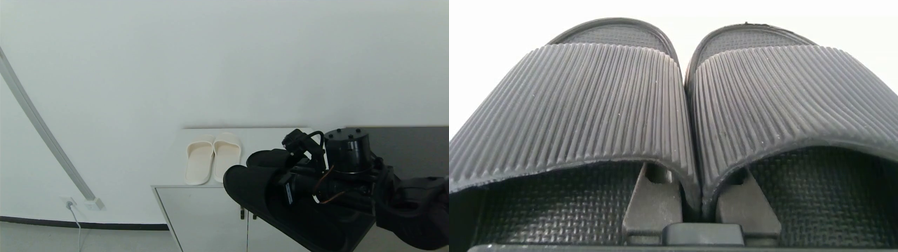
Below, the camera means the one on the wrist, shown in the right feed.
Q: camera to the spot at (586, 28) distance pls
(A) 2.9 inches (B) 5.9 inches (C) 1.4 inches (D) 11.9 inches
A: (B) 5.9 inches
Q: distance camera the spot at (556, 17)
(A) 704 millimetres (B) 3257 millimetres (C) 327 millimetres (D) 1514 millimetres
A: (C) 327 millimetres
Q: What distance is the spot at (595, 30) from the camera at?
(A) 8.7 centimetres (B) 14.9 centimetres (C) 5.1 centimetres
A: (B) 14.9 centimetres
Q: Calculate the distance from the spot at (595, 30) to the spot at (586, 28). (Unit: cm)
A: 0.7 centimetres
